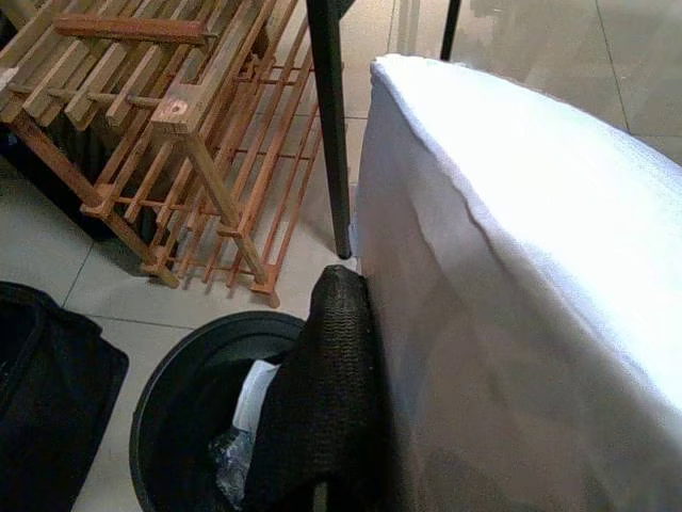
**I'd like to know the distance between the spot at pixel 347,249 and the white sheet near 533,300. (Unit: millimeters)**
~691 mm.

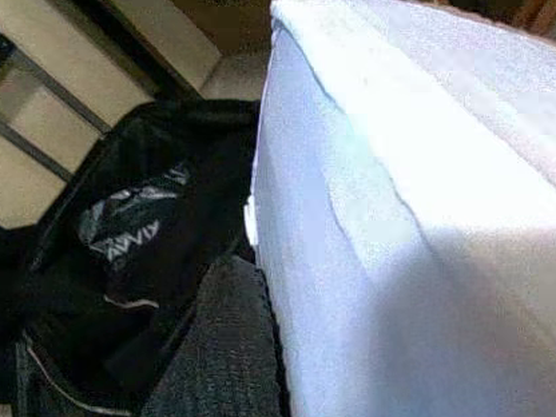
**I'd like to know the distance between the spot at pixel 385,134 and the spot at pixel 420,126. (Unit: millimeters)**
~5 mm.

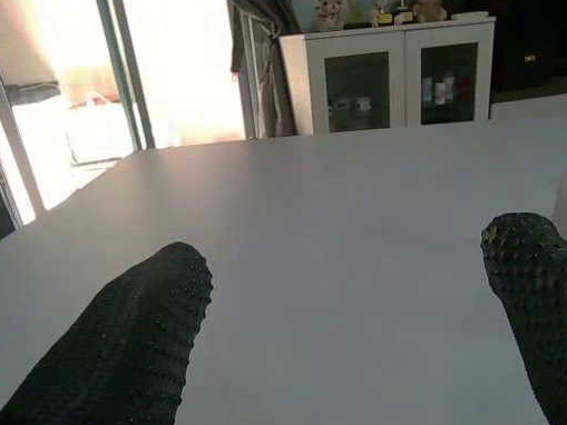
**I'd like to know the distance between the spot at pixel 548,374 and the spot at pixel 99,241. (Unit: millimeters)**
~434 mm.

